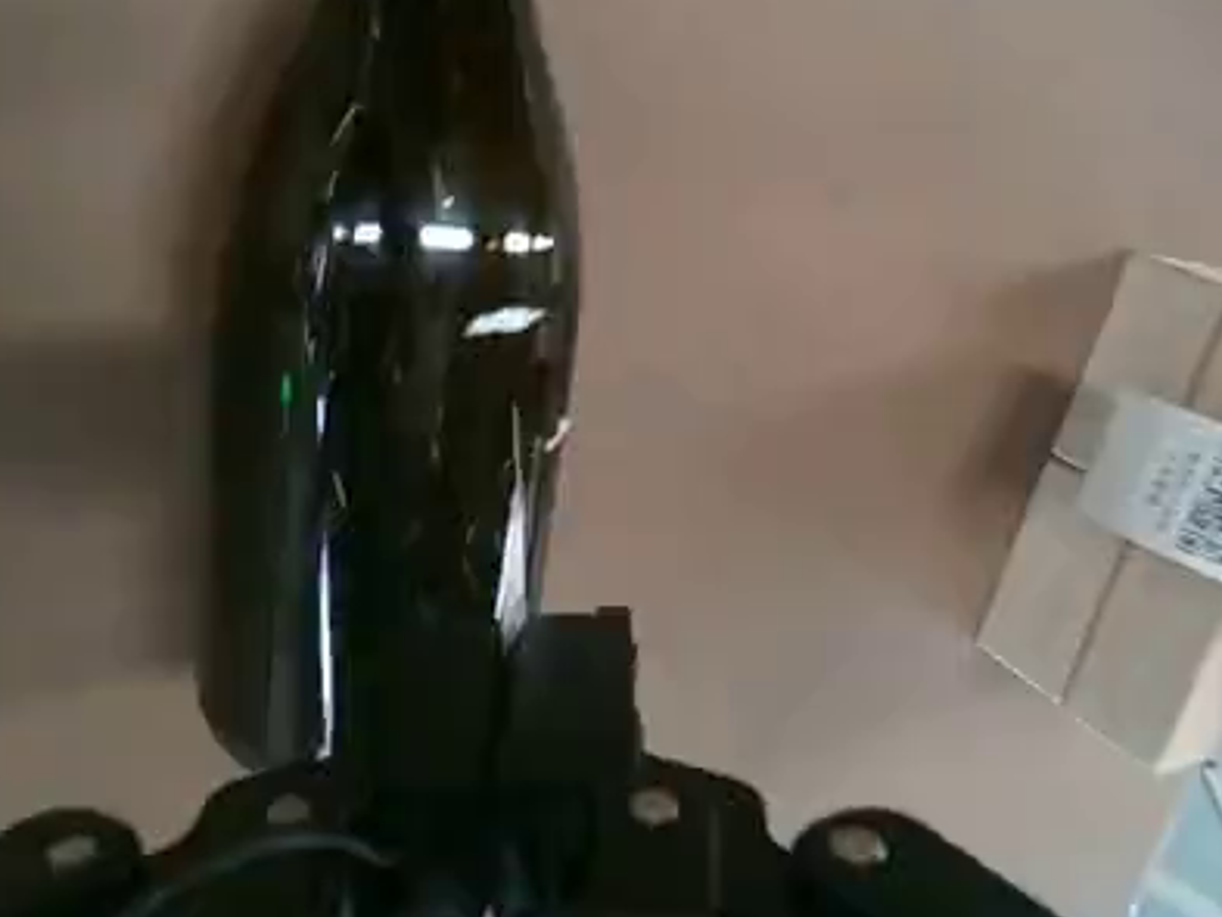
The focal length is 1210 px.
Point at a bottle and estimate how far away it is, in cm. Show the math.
Pixel: (396, 321)
Edge pixels: (255, 148), (566, 157)
Span in pixels = √((566 - 255)² + (157 - 148)²) = 311 px
Real span ≈ 6.7 cm
Depth = focal length · real span / span in pixels = 1210 · 6.7 / 311 = 26.1 cm
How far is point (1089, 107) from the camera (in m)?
0.47
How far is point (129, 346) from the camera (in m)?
0.30
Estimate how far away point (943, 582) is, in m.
0.53
